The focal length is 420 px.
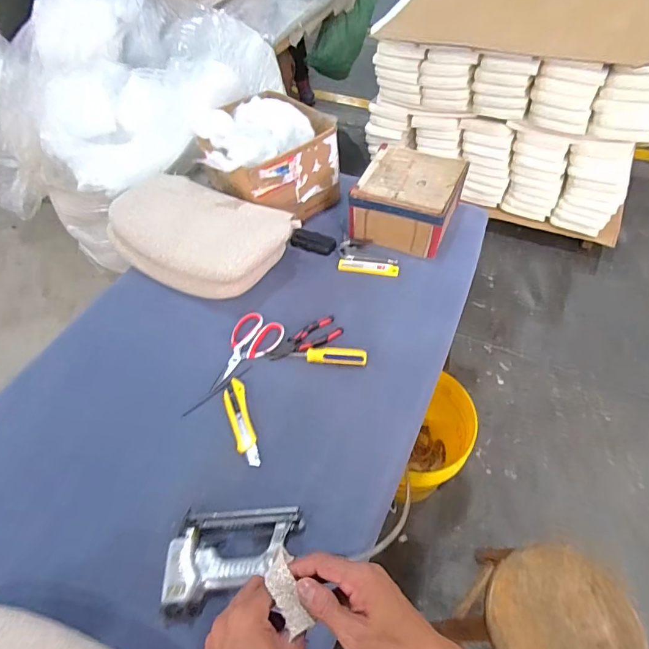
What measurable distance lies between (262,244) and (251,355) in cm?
22.4

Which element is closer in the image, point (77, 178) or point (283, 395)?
point (283, 395)

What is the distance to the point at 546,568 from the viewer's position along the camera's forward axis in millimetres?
863

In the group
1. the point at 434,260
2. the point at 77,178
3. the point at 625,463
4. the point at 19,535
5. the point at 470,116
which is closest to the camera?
the point at 19,535

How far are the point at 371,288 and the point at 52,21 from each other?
4.633 feet

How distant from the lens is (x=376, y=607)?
34.8cm

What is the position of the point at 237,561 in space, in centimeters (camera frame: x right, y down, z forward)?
(-12.8, 34.7, 61.2)

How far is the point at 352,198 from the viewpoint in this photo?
952 mm

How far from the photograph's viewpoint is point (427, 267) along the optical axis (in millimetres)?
965

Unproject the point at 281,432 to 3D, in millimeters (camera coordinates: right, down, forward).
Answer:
(-77, 190, 738)

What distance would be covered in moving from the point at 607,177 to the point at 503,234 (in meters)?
0.512

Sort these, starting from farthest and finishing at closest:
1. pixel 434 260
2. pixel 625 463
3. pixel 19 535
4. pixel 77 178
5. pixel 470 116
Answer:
pixel 470 116
pixel 625 463
pixel 77 178
pixel 434 260
pixel 19 535

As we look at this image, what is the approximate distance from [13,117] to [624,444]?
218.0 centimetres

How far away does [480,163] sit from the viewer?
1.956 m

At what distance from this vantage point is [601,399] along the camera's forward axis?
1.552 metres

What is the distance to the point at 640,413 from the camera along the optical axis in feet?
4.966

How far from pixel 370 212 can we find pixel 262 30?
150.7cm

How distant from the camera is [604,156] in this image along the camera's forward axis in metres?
1.706

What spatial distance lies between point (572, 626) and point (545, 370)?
995 millimetres

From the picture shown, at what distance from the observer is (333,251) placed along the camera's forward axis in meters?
1.002

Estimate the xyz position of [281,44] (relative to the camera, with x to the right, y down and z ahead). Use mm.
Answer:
(-204, -1305, 1976)

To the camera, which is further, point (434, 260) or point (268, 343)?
point (434, 260)

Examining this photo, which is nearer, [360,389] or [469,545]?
[360,389]
